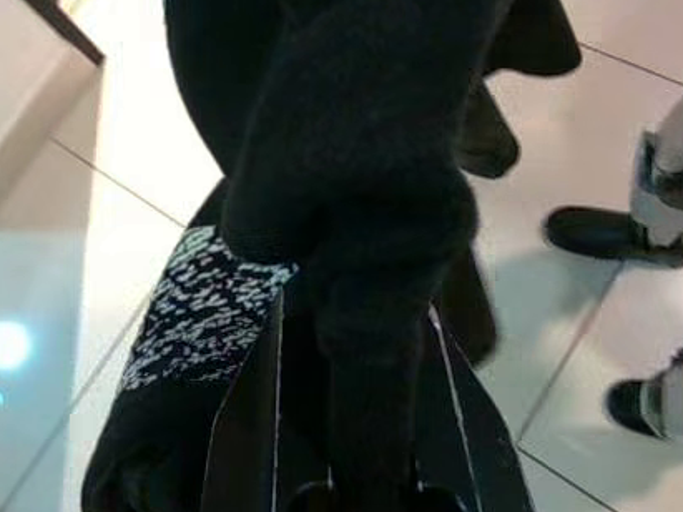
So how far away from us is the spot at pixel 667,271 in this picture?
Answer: 89.8 centimeters.
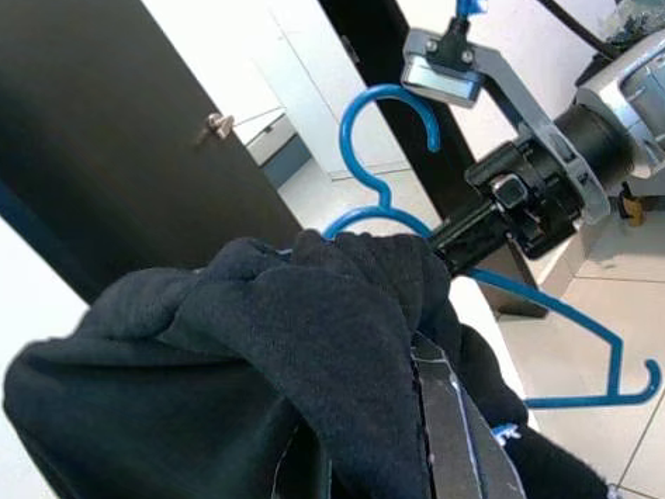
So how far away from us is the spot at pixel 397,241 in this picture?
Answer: 13.6 centimeters.
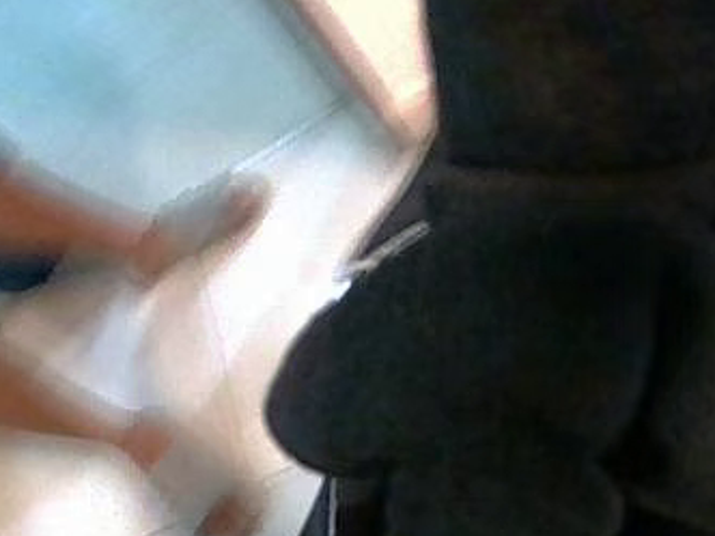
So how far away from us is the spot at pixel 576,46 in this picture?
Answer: 6.5 centimeters.
